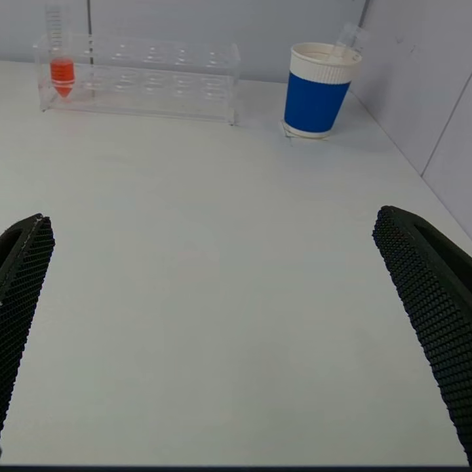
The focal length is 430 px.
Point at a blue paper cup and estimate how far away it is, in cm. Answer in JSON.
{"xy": [322, 76], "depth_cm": 45.5}
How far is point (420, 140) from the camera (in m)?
0.462
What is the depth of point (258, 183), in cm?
41.9
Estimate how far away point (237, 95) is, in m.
0.603
